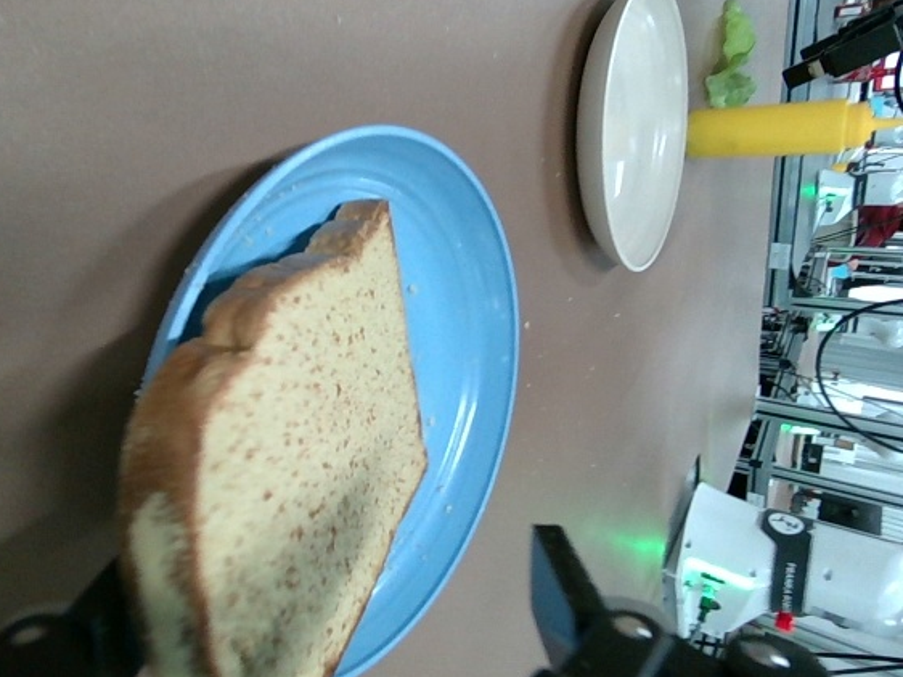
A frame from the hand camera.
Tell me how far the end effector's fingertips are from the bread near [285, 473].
29 mm.
